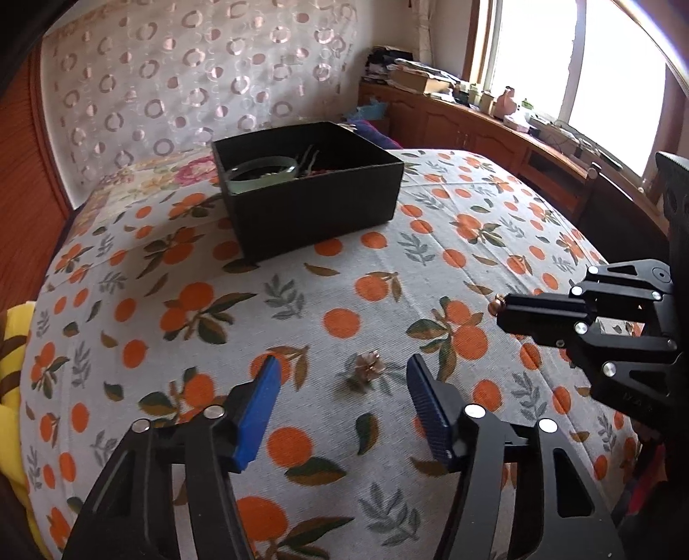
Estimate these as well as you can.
> depth of pixel <296, 248>
About 0.190 meters.
> Which is closer: pixel <420, 88>, pixel <553, 262>?
Pixel <553, 262>.
> Give the depth of pixel <338, 81> relative to the camera.
About 1.612 meters.
> Which is more close to camera, pixel <279, 497> or pixel <385, 158>?
Pixel <279, 497>.
